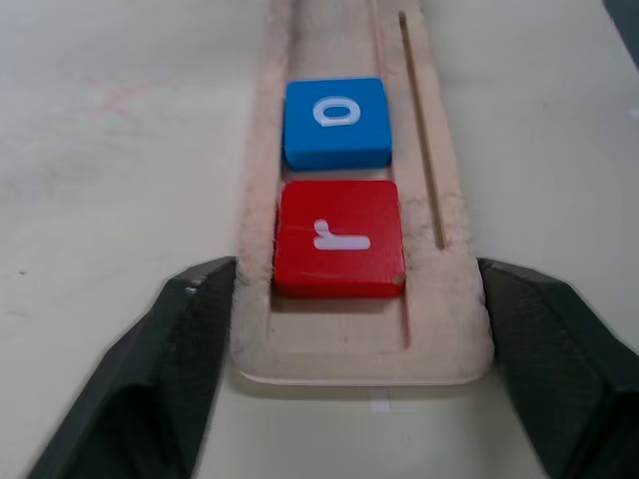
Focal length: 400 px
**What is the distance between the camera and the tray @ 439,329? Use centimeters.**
The z-distance from the camera to the tray @ 439,329 is 8.3 centimeters.

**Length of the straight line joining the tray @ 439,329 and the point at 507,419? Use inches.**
The distance from the tray @ 439,329 to the point at 507,419 is 0.8 inches.

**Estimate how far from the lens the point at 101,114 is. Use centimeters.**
The distance from the camera to the point at 101,114 is 12.4 centimeters.

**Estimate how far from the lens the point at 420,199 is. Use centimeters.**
The range from the camera to the point at 420,199 is 9.7 centimeters.

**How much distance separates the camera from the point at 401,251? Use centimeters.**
The point at 401,251 is at a depth of 8.9 centimeters.

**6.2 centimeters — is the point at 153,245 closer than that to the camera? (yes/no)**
no

